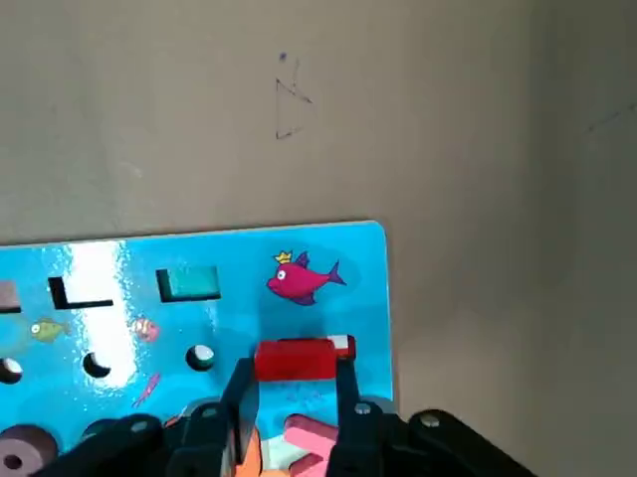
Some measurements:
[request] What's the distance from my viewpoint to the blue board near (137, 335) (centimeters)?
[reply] Approximately 16.2 centimeters
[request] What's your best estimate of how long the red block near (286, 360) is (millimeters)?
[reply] Approximately 31 millimeters
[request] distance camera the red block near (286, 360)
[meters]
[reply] Approximately 0.147 meters
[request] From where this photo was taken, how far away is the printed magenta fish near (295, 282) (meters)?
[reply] Approximately 0.157 meters
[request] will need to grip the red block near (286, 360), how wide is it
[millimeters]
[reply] Approximately 15 millimeters
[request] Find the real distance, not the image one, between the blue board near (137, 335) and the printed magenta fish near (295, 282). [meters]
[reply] Approximately 0.071 meters
